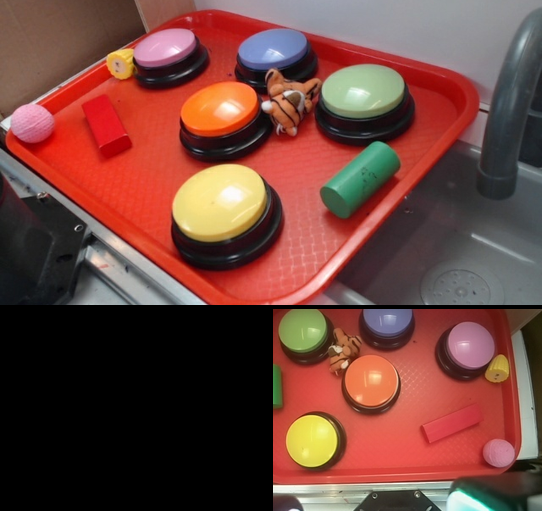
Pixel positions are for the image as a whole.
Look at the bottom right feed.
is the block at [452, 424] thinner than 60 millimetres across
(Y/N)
Y
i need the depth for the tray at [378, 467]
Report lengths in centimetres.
~29.3 centimetres
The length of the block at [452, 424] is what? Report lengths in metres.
~0.096 metres
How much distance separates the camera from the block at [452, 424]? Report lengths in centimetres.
~28.4 centimetres
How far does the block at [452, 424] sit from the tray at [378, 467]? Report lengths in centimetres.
~12.9 centimetres
